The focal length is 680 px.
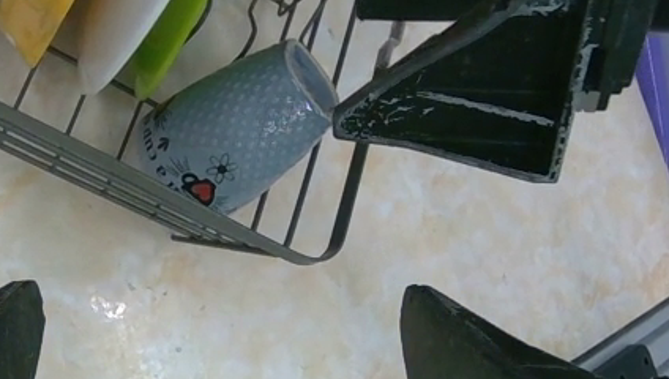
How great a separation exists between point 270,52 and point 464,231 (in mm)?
279

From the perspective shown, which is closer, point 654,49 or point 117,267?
point 117,267

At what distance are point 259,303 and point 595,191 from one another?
37.6 cm

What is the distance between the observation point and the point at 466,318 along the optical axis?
12.2cm

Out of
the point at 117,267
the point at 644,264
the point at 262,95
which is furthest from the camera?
the point at 644,264

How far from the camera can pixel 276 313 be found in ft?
1.400

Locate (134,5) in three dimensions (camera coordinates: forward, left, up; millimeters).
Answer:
(244, 73, 68)

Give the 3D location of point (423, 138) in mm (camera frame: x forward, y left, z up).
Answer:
(257, -31, 18)

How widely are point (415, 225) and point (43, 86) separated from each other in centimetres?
28.2

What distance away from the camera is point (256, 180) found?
33.1 centimetres

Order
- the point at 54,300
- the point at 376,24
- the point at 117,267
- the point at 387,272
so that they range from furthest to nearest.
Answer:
the point at 376,24, the point at 387,272, the point at 117,267, the point at 54,300

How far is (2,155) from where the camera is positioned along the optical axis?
1.116ft

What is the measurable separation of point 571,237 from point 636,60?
42.2 cm

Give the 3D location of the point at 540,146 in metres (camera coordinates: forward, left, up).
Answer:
(0.246, -0.068, 0.014)

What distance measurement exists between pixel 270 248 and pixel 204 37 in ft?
0.640

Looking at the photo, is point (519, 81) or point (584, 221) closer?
point (519, 81)

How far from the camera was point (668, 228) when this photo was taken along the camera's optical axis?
2.376 feet

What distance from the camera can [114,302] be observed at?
363 mm

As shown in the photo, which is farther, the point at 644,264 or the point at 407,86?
the point at 644,264

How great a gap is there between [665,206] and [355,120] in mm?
568

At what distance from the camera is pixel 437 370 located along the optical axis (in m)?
0.127

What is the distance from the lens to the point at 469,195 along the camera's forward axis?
0.560 meters

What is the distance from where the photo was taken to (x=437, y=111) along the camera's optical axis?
0.249 metres
